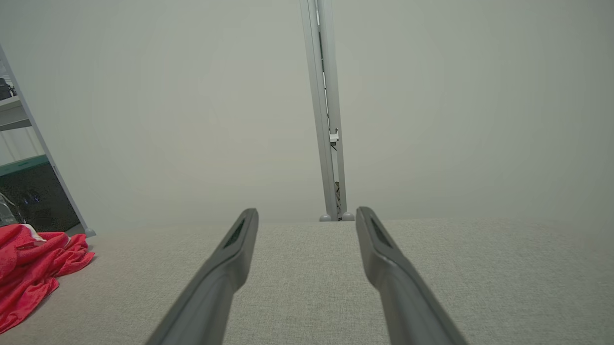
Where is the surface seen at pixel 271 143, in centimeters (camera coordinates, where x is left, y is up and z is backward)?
(10.3, 8.3, -71.4)

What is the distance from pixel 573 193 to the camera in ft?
2.023

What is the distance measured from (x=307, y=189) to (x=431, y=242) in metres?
0.430

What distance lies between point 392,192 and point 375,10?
0.464 meters

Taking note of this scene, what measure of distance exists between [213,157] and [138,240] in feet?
1.066

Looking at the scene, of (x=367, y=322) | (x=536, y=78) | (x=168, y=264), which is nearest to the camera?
(x=367, y=322)

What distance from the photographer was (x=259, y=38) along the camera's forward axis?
0.644 metres

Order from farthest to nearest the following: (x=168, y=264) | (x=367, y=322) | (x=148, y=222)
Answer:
1. (x=148, y=222)
2. (x=168, y=264)
3. (x=367, y=322)

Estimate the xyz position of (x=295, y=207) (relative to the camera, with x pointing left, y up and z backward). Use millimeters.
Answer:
(37, -112, -760)

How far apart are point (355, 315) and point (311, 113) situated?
1.764ft

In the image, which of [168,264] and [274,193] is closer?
[168,264]

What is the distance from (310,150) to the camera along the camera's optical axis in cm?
70.5

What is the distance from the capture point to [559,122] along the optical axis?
1.918 feet

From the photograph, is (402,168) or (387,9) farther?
(402,168)

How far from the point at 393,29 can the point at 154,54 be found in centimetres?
63.4

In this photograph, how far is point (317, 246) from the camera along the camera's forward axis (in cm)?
37.4

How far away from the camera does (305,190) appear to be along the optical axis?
0.740 m

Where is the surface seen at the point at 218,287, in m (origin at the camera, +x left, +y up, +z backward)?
(0.026, -0.034, -0.068)

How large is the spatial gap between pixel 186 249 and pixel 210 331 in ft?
1.368

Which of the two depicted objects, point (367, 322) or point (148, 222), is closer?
point (367, 322)

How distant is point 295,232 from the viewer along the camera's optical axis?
0.437 meters

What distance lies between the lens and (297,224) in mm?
474

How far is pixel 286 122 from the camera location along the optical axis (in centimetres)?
69.3
